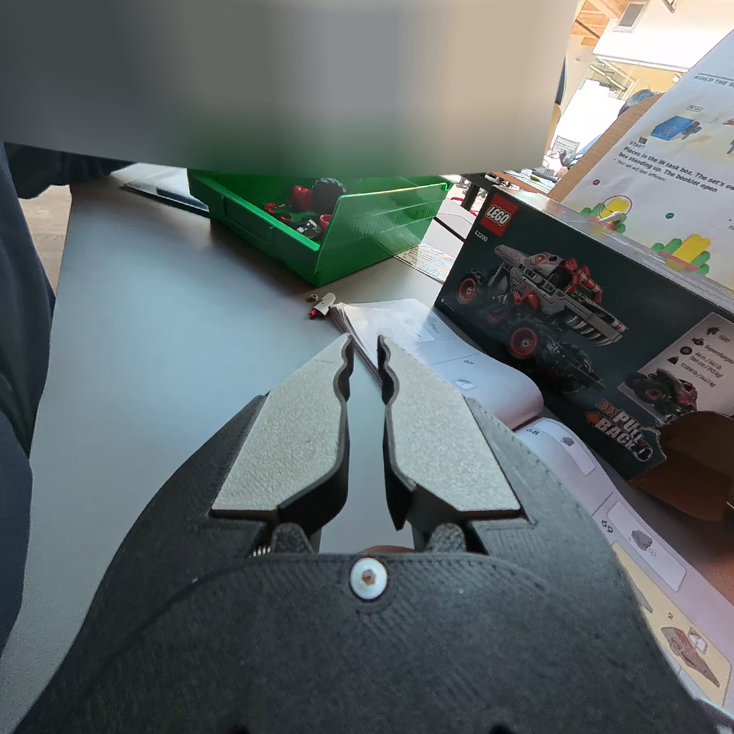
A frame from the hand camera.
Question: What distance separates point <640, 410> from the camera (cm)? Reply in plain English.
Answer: Relative to the camera, point <640, 410> sits at a depth of 24.4 cm.

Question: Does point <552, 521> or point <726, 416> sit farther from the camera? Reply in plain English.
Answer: Seen from the camera, of point <552, 521> and point <726, 416> the further one is point <726, 416>.

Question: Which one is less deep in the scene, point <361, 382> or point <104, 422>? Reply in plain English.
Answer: Of point <361, 382> and point <104, 422>, nearest the camera position is point <104, 422>.

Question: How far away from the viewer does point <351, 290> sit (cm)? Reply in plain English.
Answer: The estimated depth of point <351, 290> from the camera is 36.4 cm.

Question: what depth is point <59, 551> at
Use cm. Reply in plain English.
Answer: From the look of it, point <59, 551> is 13.9 cm from the camera.

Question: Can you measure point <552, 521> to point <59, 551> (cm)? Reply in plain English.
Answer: Straight-line distance, point <552, 521> to point <59, 551>: 19.9 cm.

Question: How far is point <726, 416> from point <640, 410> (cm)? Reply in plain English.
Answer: Measured in 3D, the distance from point <726, 416> to point <640, 410> is 4.4 cm.

